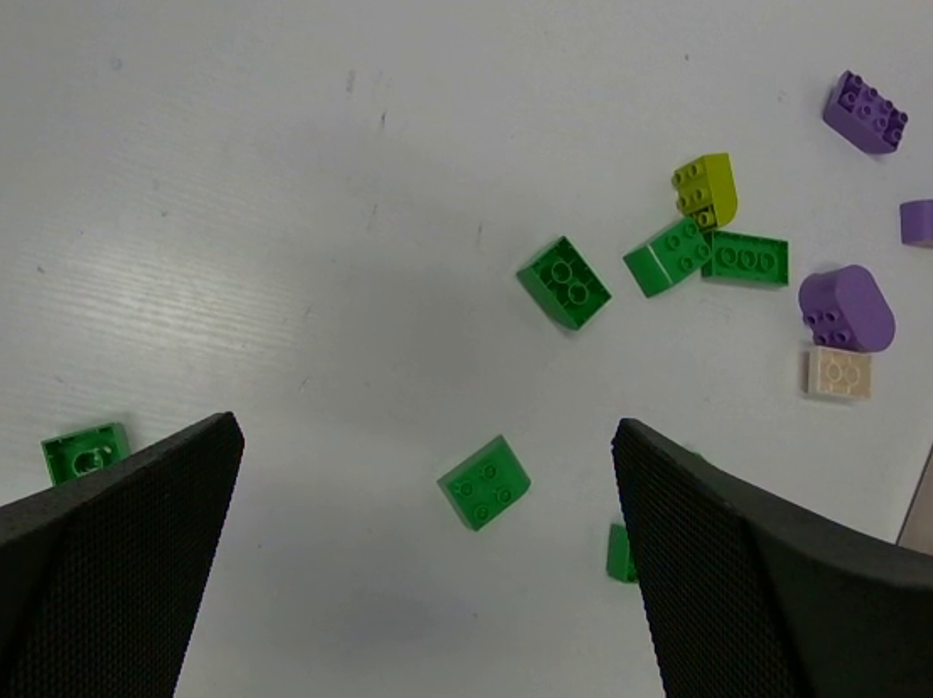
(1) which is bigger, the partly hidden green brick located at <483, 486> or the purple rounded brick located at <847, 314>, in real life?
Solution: The purple rounded brick
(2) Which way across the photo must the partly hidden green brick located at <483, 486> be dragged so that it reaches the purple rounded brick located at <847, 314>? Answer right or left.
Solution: Right
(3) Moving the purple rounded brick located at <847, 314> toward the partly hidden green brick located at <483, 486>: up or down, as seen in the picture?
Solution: Down
